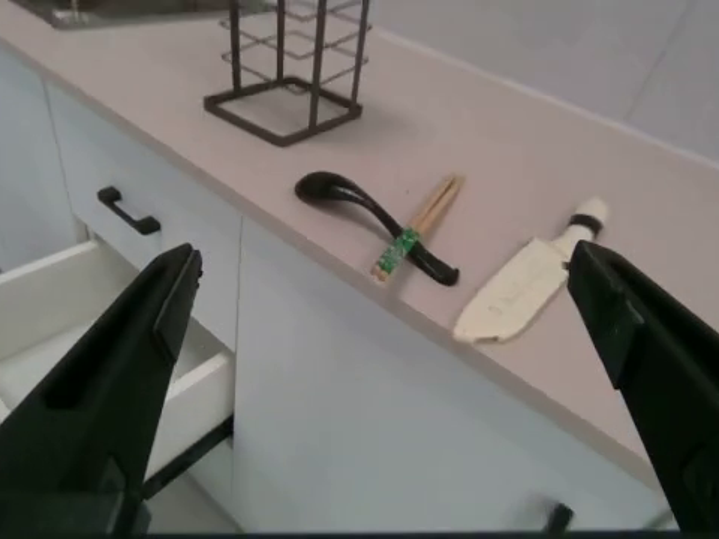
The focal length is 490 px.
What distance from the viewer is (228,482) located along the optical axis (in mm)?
788

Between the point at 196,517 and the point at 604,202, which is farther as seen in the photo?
the point at 196,517

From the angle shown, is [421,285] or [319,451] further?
[319,451]

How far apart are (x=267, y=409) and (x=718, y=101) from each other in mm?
744

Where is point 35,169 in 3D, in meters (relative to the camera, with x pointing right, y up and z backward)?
(-0.521, 0.160, -0.780)

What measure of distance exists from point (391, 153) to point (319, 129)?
0.08 meters

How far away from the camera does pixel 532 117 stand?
2.302ft

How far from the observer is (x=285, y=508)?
26.73 inches

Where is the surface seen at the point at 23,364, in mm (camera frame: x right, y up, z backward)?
(-503, -143, -727)

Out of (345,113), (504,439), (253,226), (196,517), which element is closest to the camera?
(504,439)

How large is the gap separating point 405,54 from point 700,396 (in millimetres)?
852

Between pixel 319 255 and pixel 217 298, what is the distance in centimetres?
20.6

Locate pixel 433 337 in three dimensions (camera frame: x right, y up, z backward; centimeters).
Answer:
(5.3, -4.9, -34.9)

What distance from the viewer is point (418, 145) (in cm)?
55.3

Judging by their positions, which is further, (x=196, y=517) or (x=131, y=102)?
(x=196, y=517)

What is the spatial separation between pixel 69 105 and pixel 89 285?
29.1 cm

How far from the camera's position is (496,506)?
39.2 cm

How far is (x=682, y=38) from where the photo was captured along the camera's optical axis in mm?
688

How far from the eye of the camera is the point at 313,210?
41.9 cm

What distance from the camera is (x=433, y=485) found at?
1.424ft

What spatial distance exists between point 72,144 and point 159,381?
2.179 ft

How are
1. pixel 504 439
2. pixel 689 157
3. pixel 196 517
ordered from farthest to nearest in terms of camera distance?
pixel 196 517, pixel 689 157, pixel 504 439

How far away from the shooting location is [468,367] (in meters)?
0.35
